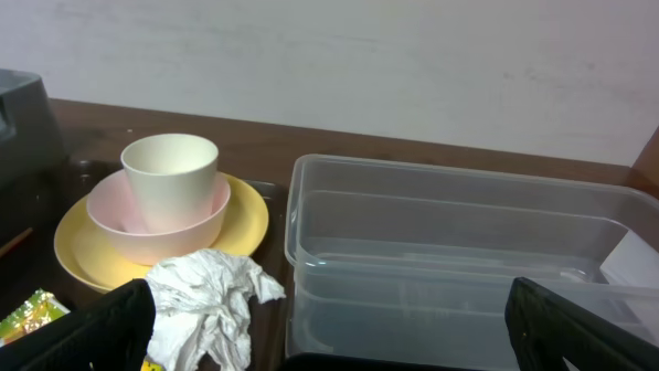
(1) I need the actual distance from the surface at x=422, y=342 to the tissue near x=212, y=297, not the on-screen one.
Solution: 14.8 cm
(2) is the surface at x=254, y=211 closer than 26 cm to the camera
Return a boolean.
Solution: False
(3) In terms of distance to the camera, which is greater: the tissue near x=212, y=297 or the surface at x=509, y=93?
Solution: The surface at x=509, y=93
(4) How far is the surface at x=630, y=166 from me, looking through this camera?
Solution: 63.5 cm
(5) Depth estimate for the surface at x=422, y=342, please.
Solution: 24.3 cm
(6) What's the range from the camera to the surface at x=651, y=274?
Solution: 30.8 cm
